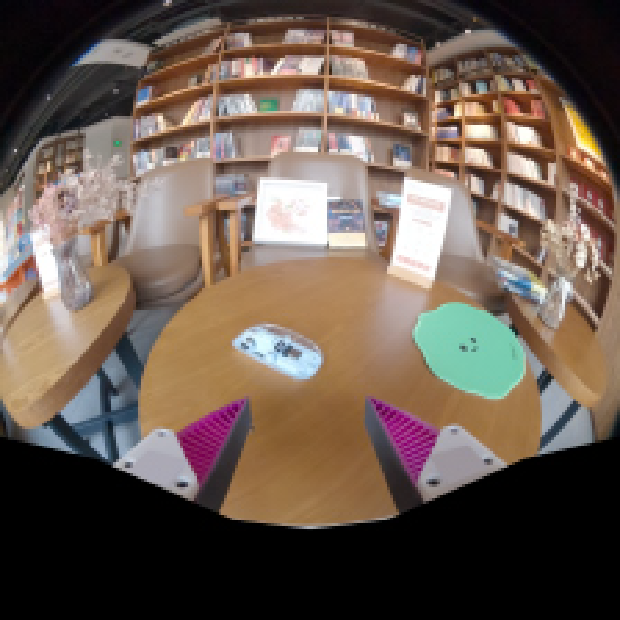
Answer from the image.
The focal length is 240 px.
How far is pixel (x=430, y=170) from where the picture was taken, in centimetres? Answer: 298.2
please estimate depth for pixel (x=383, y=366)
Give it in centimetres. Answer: 29.0
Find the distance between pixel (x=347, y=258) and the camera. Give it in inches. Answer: 22.9
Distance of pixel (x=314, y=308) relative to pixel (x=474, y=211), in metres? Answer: 3.076
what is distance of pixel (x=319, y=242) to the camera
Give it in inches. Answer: 37.3
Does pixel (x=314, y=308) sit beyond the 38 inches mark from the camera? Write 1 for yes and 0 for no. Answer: 0
